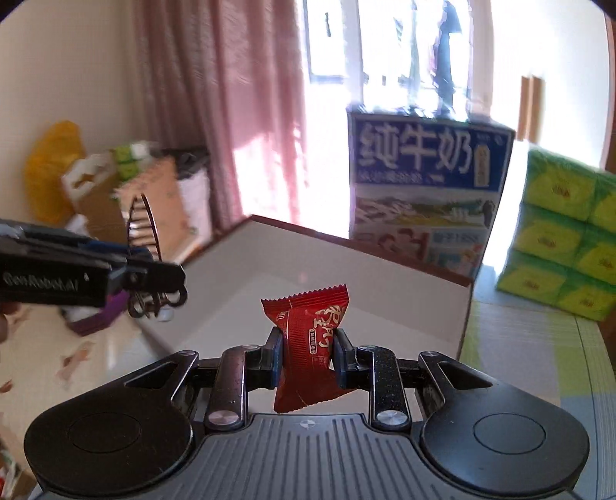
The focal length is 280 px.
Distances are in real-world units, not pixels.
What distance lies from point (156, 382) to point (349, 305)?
37.4 centimetres

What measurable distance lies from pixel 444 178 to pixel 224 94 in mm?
1266

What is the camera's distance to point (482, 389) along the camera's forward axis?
6.2 centimetres

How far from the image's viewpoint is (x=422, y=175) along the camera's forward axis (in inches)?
12.77

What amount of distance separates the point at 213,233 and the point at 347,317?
1.419m

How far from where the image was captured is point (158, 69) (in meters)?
1.218

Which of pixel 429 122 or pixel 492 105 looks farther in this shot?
pixel 492 105

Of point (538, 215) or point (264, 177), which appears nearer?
point (538, 215)

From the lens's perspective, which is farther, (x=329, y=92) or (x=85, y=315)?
(x=329, y=92)

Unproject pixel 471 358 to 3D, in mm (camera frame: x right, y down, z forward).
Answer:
(225, 129, 335)

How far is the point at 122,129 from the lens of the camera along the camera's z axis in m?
1.400

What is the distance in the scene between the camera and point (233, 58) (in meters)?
1.074

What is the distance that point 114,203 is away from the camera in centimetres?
83.3

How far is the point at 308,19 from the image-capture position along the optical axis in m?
1.075

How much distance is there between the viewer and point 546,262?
1.157 feet

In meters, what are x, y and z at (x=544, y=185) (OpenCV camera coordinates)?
(0.352, -0.118, 0.307)

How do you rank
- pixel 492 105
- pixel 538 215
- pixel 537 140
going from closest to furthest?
1. pixel 538 215
2. pixel 537 140
3. pixel 492 105

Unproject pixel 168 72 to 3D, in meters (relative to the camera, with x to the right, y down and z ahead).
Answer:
(-0.793, -1.095, 1.218)

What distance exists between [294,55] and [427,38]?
0.734 metres

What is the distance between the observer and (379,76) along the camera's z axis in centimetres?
120.7

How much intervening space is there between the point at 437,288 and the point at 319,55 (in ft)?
4.636

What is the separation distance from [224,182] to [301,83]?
0.659 metres

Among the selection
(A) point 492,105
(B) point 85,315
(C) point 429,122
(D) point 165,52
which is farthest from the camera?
(D) point 165,52
